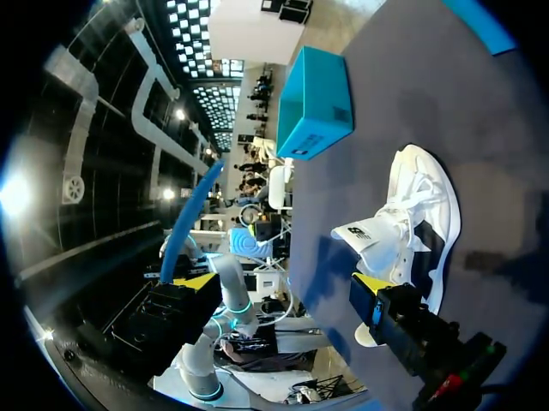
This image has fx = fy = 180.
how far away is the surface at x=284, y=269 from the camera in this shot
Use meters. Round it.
roughly 4.1 meters
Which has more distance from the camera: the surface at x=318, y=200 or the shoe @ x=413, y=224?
the surface at x=318, y=200
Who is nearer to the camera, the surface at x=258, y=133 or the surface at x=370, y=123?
the surface at x=370, y=123
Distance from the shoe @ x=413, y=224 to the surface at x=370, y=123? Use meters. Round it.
roughly 0.3 meters
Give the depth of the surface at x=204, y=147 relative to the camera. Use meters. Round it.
roughly 7.5 meters
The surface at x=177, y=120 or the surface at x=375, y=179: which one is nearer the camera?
the surface at x=375, y=179
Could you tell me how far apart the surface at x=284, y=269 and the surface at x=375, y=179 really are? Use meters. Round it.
roughly 4.1 meters
